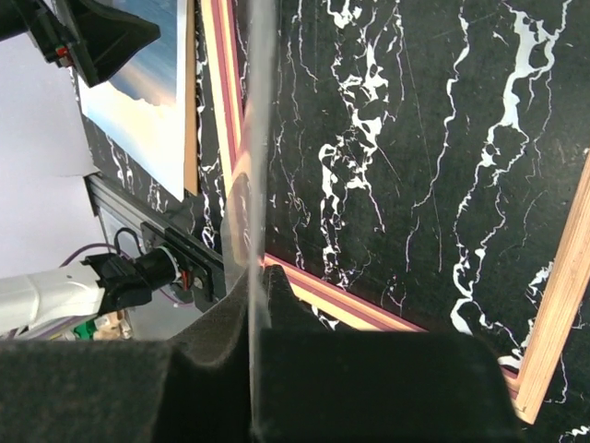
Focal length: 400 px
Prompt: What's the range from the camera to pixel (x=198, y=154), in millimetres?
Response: 497 millimetres

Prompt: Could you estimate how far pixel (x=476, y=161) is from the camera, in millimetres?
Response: 269 millimetres

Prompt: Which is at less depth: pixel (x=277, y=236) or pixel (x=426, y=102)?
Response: pixel (x=426, y=102)

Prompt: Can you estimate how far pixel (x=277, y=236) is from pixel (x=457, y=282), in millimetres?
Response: 202 millimetres

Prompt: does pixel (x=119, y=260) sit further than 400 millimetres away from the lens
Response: yep

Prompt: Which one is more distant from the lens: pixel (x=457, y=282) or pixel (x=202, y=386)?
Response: pixel (x=457, y=282)

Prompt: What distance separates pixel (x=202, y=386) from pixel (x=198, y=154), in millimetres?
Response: 476 millimetres

